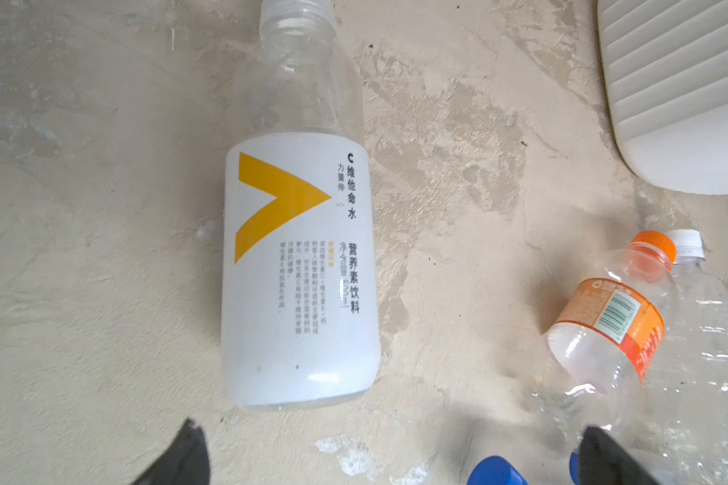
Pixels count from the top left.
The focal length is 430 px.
TCP to the white-labelled bottle located at (299, 295) along tool axis (cm): 6.8
the white-labelled bottle located at (299, 295) lateral position vs fingertips (cm): 3.3 left
